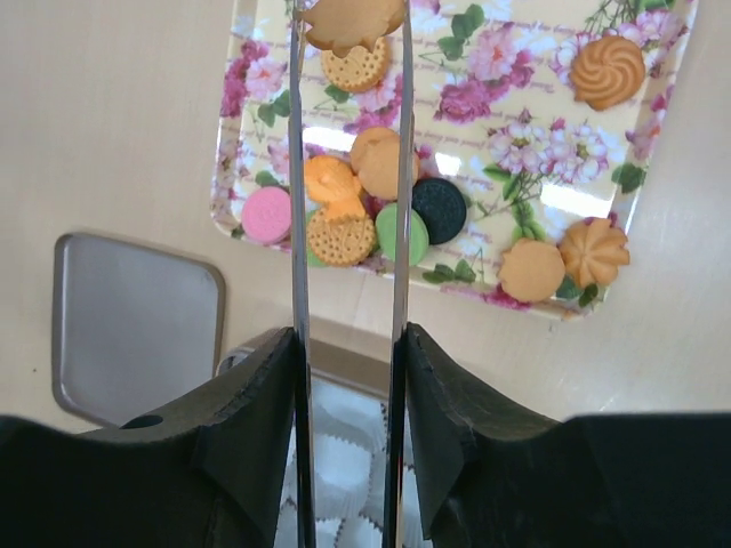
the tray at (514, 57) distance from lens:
286 mm
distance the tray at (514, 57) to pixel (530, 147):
58 mm
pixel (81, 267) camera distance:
430 mm
